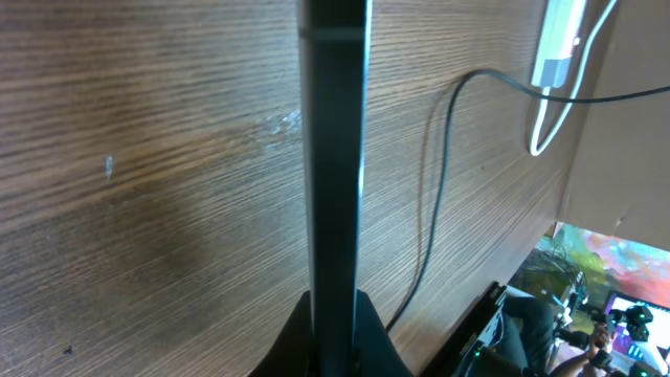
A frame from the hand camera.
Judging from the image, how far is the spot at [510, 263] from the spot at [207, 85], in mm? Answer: Roughly 617 mm.
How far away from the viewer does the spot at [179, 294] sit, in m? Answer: The depth is 0.147 m.
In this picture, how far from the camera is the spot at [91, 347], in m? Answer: Approximately 0.127 m.
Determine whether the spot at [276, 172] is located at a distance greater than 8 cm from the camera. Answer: Yes.
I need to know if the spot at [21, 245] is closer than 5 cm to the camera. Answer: No.
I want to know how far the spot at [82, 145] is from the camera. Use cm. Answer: I'd say 10.7 cm.
